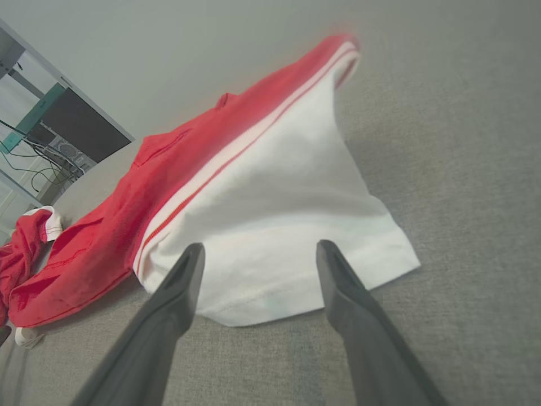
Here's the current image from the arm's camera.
> how about the spot at pixel column 391, row 188, is it farther than 8.1 centimeters from the camera
yes
> Tell me which of the spot at pixel column 123, row 228 and the spot at pixel column 511, row 344 sits nearer to the lens.
the spot at pixel column 511, row 344
> Is the spot at pixel column 460, row 74 out past 14 centimeters from the camera?
yes
> Estimate how far from the lens the spot at pixel column 401, row 361 is.
6.3 centimeters
> whether the spot at pixel column 7, row 231 is farther from the viewer than the spot at pixel column 479, row 171
yes
> Determine the distance from the spot at pixel column 123, row 228 to the spot at pixel column 479, row 171.
18.9 centimeters
> Find the real distance, not the image one, between the spot at pixel column 391, row 188 and the spot at pixel column 511, row 344.
8.1 centimeters
